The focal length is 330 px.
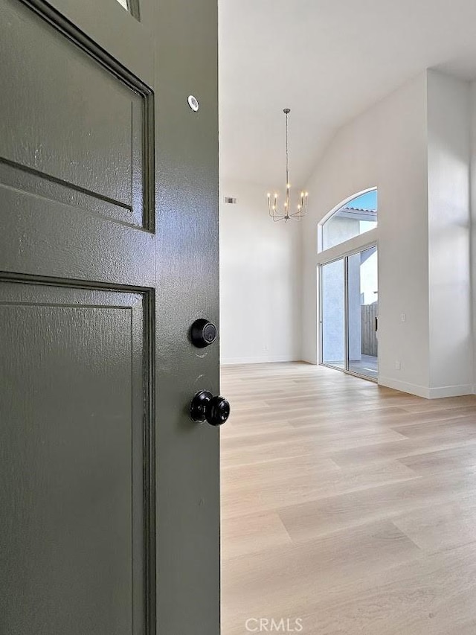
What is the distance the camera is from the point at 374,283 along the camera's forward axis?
5559 mm

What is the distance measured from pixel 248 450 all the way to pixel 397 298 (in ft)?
11.0

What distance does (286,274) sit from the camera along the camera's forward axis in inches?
314

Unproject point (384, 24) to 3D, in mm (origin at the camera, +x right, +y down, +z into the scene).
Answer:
(1626, -3236, 3670)

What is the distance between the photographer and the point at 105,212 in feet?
1.63

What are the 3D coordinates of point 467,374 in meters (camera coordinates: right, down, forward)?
(3.12, 0.78, 4.50)

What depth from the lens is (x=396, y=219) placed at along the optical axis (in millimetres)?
4797

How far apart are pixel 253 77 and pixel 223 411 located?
5.31 metres

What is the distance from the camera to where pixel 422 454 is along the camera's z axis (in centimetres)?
255

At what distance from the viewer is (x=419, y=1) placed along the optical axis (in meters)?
3.38

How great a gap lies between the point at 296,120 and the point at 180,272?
625 centimetres

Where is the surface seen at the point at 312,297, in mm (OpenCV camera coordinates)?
(1696, -460, 7598)

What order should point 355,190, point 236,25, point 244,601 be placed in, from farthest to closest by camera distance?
1. point 355,190
2. point 236,25
3. point 244,601

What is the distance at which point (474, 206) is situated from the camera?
177 inches

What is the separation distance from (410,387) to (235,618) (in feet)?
13.5

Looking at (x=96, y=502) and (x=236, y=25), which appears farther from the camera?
(x=236, y=25)

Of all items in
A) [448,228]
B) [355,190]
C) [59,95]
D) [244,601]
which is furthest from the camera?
[355,190]

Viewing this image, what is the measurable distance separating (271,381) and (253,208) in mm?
4272

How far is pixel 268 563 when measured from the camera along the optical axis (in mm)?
1420

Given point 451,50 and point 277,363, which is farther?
point 277,363

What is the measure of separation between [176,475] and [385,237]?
5234mm

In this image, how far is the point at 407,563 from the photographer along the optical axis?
142cm

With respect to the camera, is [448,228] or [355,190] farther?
[355,190]
